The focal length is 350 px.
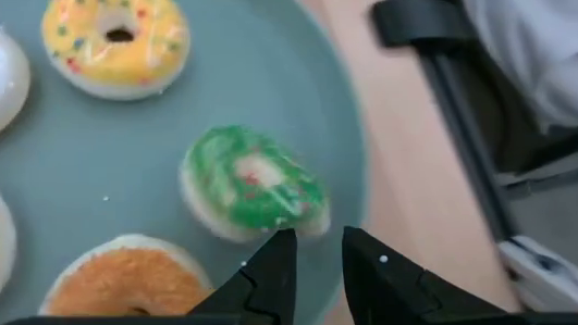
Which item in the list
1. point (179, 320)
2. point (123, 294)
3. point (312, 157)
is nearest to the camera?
point (179, 320)

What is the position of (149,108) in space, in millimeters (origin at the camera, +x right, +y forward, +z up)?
(-55, 138, 21)

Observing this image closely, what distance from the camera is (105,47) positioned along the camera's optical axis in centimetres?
12.2

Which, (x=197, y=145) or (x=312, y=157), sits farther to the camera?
(x=312, y=157)

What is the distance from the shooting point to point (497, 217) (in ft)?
0.591

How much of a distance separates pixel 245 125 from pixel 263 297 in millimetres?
94

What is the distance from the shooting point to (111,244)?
0.337ft

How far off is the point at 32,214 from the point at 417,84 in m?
0.183

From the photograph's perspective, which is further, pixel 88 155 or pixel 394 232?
pixel 394 232

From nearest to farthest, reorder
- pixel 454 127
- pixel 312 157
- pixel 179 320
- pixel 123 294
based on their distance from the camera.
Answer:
pixel 179 320 → pixel 123 294 → pixel 312 157 → pixel 454 127

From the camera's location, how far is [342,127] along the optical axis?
156 mm

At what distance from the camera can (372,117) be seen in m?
0.176

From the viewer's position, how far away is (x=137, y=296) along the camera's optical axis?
0.097m

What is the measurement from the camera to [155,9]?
0.132m

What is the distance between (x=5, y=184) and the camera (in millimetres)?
115

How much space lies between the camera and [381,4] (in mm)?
192

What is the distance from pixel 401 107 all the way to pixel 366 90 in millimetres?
21

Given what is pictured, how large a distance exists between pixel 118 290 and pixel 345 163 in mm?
96

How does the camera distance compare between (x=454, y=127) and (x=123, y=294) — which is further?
(x=454, y=127)

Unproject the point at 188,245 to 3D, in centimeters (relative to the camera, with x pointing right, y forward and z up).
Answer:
(-3.6, 12.5, -3.0)

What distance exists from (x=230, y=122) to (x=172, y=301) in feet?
0.243

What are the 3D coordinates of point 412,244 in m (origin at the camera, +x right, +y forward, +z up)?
(0.056, 0.160, -0.037)

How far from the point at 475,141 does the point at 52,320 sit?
0.199 meters
